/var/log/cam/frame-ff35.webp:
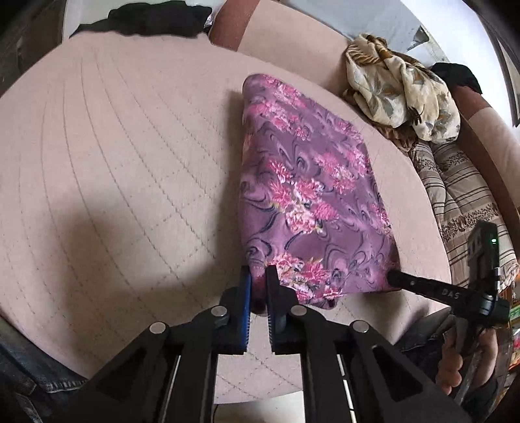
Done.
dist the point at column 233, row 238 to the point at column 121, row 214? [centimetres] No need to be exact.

Approximately 10 cm.

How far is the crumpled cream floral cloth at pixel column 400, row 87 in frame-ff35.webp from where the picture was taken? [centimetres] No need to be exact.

Maybe 41 cm.

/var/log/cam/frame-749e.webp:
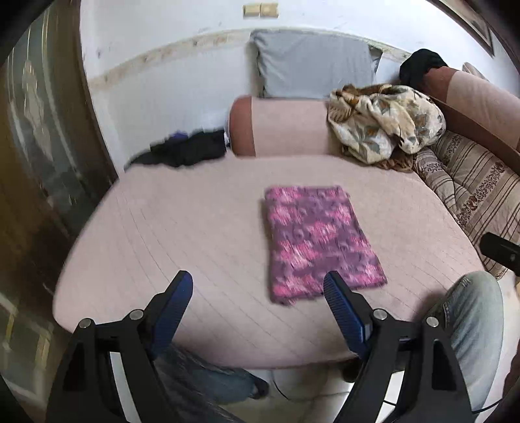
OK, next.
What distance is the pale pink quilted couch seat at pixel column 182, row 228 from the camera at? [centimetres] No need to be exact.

Looks like 50 cm.

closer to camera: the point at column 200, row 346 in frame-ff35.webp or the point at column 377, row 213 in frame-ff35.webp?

The point at column 200, row 346 in frame-ff35.webp, by the look of it.

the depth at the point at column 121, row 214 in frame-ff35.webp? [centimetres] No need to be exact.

The camera is 14 cm from the point at column 121, row 214 in frame-ff35.webp.

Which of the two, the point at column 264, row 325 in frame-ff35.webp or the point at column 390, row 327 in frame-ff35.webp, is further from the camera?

The point at column 390, row 327 in frame-ff35.webp is deeper.

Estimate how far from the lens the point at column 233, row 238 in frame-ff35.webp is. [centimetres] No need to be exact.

Estimated at 17 cm.

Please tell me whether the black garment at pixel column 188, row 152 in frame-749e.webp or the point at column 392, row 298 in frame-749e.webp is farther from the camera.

the black garment at pixel column 188, row 152 in frame-749e.webp

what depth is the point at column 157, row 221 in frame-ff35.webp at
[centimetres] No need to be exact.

It's about 15 cm away.

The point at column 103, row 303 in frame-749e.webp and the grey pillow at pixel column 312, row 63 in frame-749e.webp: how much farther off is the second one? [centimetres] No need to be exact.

The grey pillow at pixel column 312, row 63 in frame-749e.webp is 36 cm farther back.

